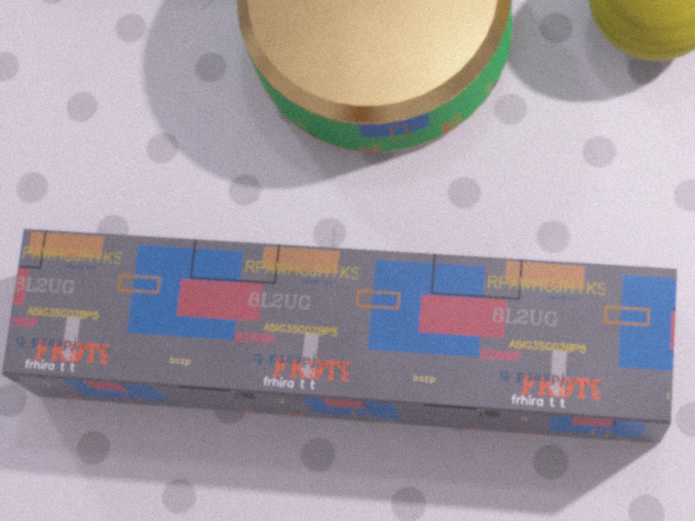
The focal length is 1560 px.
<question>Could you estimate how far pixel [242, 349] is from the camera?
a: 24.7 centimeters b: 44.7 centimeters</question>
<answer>b: 44.7 centimeters</answer>
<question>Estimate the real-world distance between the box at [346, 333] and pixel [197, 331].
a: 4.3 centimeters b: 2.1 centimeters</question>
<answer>a: 4.3 centimeters</answer>
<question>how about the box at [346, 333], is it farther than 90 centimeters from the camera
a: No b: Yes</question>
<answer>a: No</answer>
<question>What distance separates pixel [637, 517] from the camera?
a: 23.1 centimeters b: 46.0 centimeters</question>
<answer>b: 46.0 centimeters</answer>
